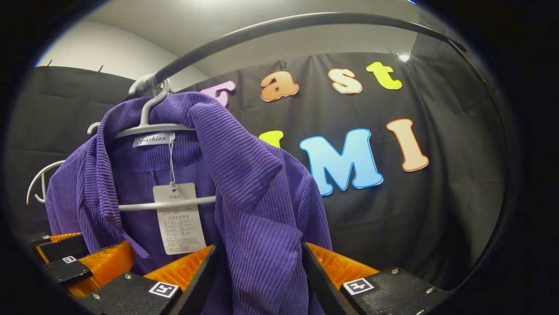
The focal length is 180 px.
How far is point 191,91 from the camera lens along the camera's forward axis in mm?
1075

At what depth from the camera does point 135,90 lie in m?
0.148

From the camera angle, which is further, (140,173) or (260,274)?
(140,173)

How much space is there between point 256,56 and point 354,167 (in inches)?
89.11

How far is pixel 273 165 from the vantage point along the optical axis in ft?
0.441

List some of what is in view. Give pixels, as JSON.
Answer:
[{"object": "white hanger", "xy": [149, 128]}]

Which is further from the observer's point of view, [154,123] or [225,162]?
[154,123]

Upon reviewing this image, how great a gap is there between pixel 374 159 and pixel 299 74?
681mm

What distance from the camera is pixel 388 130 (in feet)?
2.324

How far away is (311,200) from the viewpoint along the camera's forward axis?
0.617ft

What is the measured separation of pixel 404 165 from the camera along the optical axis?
641 mm

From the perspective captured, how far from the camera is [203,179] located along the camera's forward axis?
175mm

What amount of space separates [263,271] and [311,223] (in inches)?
3.64

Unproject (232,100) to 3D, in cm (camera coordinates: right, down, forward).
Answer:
(-27.8, -40.3, 97.9)

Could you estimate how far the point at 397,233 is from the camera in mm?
575

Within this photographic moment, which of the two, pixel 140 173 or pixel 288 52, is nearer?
pixel 140 173

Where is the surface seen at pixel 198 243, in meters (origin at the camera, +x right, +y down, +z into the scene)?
(-0.090, 0.110, 0.157)

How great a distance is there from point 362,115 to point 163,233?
89.5cm
